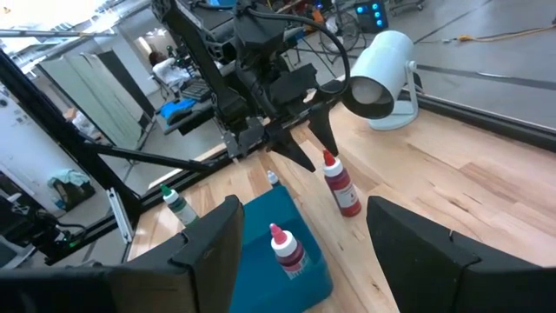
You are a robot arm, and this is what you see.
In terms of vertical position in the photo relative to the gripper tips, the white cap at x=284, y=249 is further down.
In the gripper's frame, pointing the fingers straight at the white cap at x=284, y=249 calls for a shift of 0.5 centimetres left and 15.0 centimetres down.
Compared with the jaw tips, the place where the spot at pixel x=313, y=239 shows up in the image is lower.
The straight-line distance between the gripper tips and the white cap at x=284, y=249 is 22.3 centimetres.
